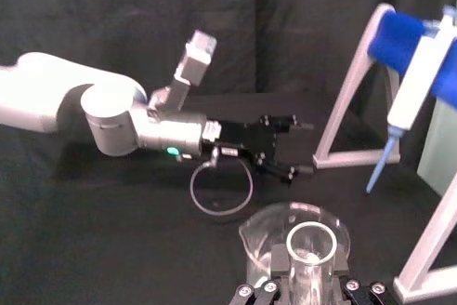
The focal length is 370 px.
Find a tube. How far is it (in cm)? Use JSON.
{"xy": [310, 240], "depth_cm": 14.6}
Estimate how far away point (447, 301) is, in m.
0.42
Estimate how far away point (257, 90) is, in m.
0.95
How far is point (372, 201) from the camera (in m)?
0.58
